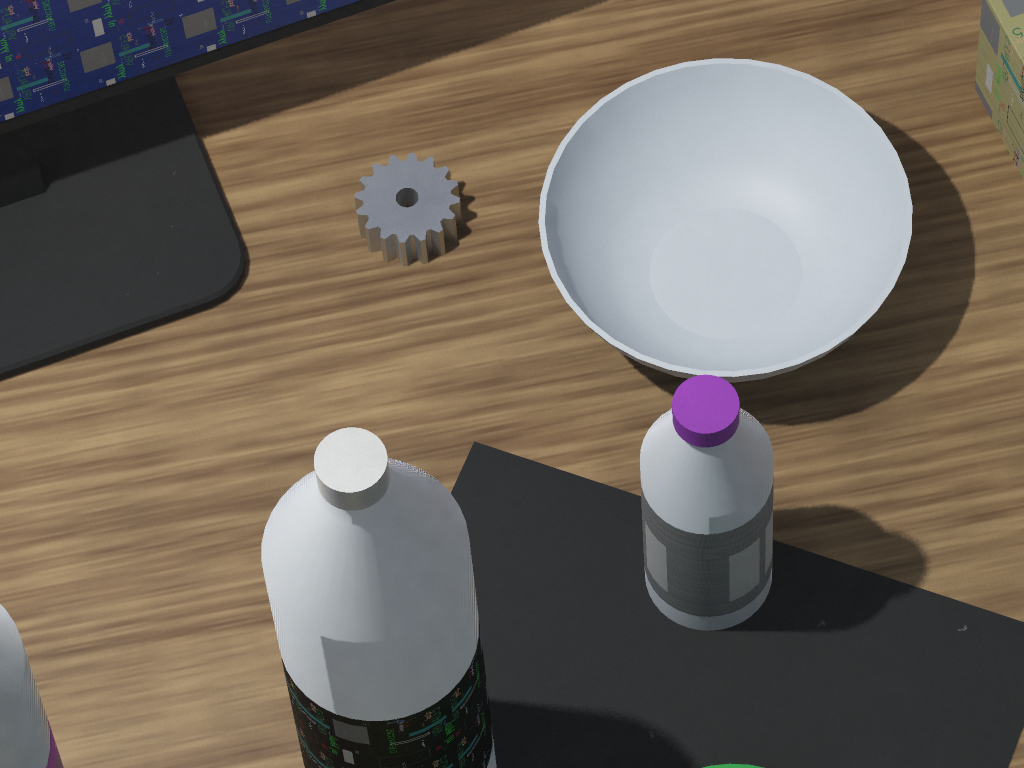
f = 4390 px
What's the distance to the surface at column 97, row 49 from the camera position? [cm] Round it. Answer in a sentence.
The surface at column 97, row 49 has a depth from the camera of 210 centimeters.
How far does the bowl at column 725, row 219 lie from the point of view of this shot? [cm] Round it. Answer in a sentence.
Along the camera's viewing axis, the bowl at column 725, row 219 is 219 centimeters out.
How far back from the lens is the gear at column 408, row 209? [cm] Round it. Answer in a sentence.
The camera is separated from the gear at column 408, row 209 by 218 centimeters.
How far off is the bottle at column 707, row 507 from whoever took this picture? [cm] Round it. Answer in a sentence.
Relative to the camera, the bottle at column 707, row 507 sits at a depth of 198 centimeters.
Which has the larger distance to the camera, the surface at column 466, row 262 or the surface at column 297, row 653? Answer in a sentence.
Measured from the camera, the farther of the surface at column 466, row 262 and the surface at column 297, row 653 is the surface at column 466, row 262.
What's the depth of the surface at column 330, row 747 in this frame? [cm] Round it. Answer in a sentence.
The range from the camera to the surface at column 330, row 747 is 193 centimeters.
